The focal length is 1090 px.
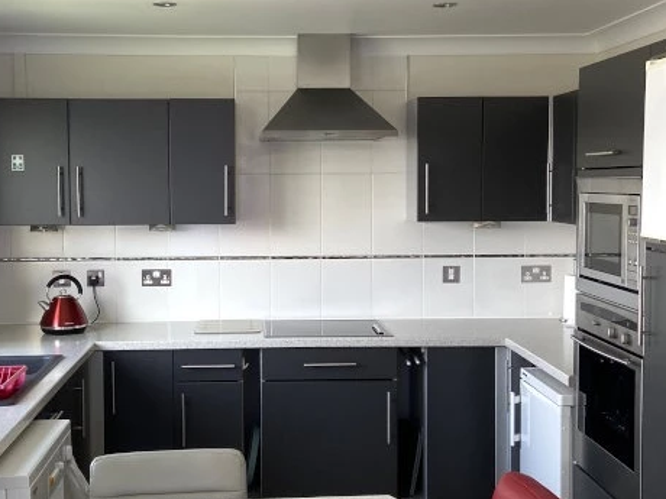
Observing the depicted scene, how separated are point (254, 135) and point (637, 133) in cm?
252

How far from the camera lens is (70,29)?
5.09 meters

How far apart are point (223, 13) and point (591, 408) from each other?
7.30 ft

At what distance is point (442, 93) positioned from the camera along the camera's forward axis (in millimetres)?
5425

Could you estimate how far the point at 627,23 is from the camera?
4967 millimetres

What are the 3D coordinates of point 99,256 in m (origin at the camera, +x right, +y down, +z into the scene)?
(-1.16, 0.04, 5.37)

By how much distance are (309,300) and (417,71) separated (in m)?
1.24

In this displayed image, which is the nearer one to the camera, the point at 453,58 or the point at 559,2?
the point at 559,2

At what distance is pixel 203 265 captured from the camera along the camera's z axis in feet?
17.8

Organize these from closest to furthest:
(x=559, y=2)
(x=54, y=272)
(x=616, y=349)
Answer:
(x=616, y=349)
(x=559, y=2)
(x=54, y=272)

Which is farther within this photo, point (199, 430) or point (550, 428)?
point (199, 430)

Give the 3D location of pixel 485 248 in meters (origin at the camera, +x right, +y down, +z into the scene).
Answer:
(0.76, 0.00, 5.51)

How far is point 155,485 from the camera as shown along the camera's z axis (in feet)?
9.24

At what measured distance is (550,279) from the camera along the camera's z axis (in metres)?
5.54

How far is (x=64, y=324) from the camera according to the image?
4.94 meters

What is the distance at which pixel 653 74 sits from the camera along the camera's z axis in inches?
119

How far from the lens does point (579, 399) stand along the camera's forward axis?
12.3ft

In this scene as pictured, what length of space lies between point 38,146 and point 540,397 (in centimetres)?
251

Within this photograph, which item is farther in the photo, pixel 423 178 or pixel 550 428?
pixel 423 178

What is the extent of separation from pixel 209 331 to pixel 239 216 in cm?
68

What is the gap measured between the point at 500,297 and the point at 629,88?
2343 millimetres

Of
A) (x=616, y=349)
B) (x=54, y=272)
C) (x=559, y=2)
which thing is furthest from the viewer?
(x=54, y=272)

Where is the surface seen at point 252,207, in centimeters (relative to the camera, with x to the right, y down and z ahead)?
(-40, -21, 541)
